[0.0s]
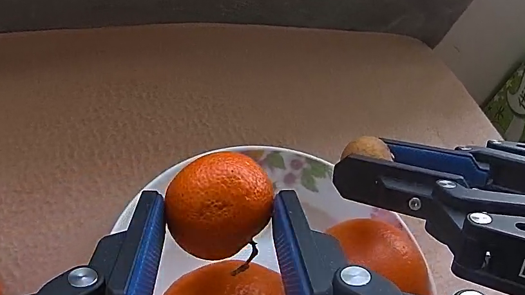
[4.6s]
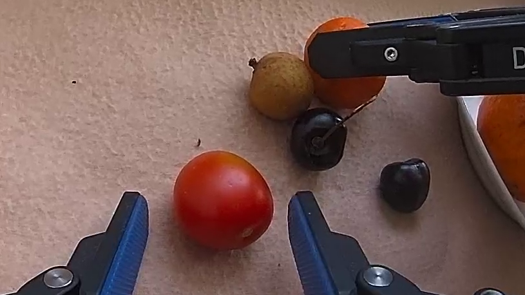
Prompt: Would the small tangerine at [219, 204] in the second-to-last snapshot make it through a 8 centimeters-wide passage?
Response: yes

